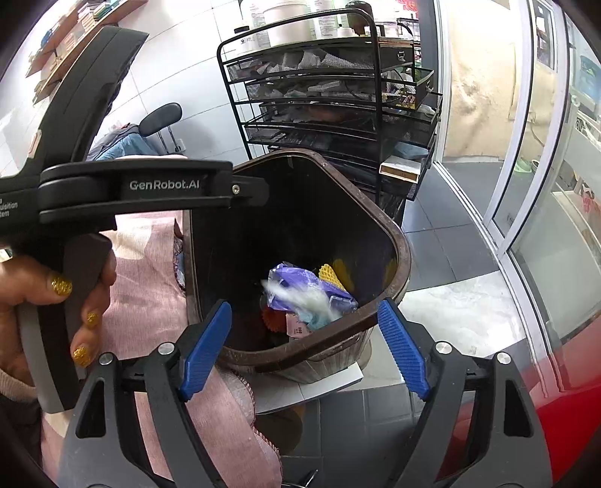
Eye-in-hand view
Q1. Is the point at (x=180, y=184) at less than 10 cm from the camera?
A1. Yes

Q2. Depth reading at the point at (x=351, y=54)? Use centimeters. Use a full sentence.
A2. Seen from the camera, the point at (x=351, y=54) lies at a depth of 35.1 cm.

Q3. Given the point at (x=227, y=211) and the point at (x=431, y=343), return the one farther from the camera. Use a full sentence.
A3. Comparing how far the point at (x=227, y=211) and the point at (x=431, y=343) are from the camera, the farther is the point at (x=227, y=211).

Q4. How far does the point at (x=428, y=216) lie from the point of view of this shot? Use centimeters. Use a full sentence.
A4. Along the camera's viewing axis, the point at (x=428, y=216) is 104.3 cm out.

Q5. Need to know how much deeper the point at (x=237, y=94) is than the point at (x=385, y=295). Use centimeters. Use a full sentence.
A5. Along the optical axis, the point at (x=237, y=94) is offset behind the point at (x=385, y=295) by 85.9 cm.

Q6. What's the 3D distance the point at (x=227, y=211) to the point at (x=385, y=295)? Use centimeters. Use a full sentence.
A6. Measured in 3D, the distance from the point at (x=227, y=211) to the point at (x=385, y=295) is 29.3 cm.

